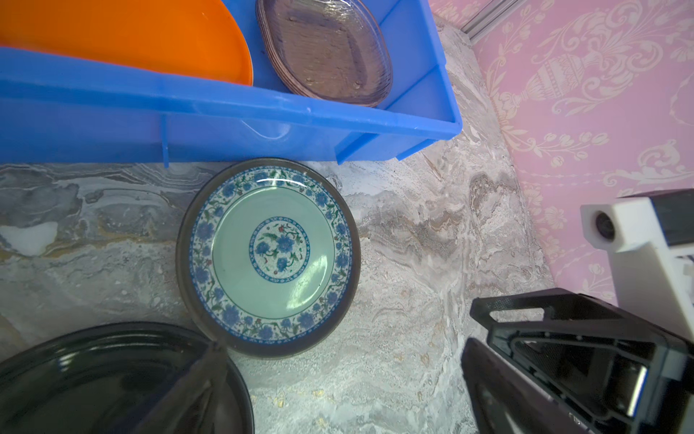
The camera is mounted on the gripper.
The planar move that aligns the end effector with the black plate at pixel (94, 375) is 0.135 metres left and 0.044 metres down.
The black plate at pixel (94, 375) lies ahead of the gripper tips, along the gripper axis, by 0.018 metres.
To line up with the teal-patterned plate at pixel (268, 255), the gripper must shift left.
The along-axis distance from the fingertips to the teal-patterned plate at pixel (268, 255) works out to 0.108 metres.
